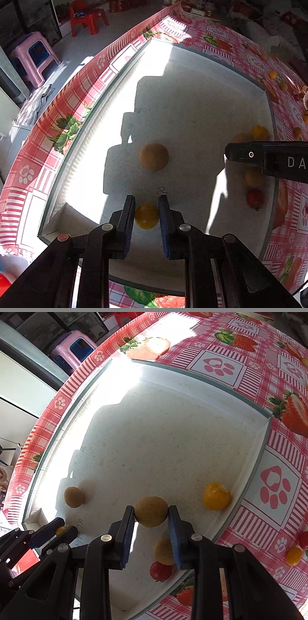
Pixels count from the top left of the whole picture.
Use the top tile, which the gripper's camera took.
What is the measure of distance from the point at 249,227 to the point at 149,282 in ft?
0.416

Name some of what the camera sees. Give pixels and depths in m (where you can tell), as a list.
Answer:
- small yellow fruit [146,216]: 0.109 m
- crumpled cloth [33,104]: 0.805 m
- red plastic chair [88,17]
- pink plastic stool [34,56]

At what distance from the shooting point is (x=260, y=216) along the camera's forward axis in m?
0.125

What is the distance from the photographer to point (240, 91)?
0.202 meters

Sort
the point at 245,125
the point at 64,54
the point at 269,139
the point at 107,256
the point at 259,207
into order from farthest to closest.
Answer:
the point at 64,54, the point at 245,125, the point at 269,139, the point at 259,207, the point at 107,256

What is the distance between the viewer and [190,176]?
0.141 m

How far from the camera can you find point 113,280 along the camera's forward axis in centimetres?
7.6

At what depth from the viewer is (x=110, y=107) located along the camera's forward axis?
0.155 meters

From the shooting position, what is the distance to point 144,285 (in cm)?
7.7

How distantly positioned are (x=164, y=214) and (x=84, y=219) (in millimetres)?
81

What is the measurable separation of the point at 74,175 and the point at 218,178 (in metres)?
0.146

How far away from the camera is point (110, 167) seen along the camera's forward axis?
136mm

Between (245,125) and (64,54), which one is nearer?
(245,125)

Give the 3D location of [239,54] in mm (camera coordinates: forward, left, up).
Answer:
(276, -235, 274)

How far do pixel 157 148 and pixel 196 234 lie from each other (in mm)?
80

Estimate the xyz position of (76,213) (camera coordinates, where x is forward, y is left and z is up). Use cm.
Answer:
(11.8, 7.4, -5.6)

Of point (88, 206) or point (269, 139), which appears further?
point (269, 139)

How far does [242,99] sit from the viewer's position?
0.647ft
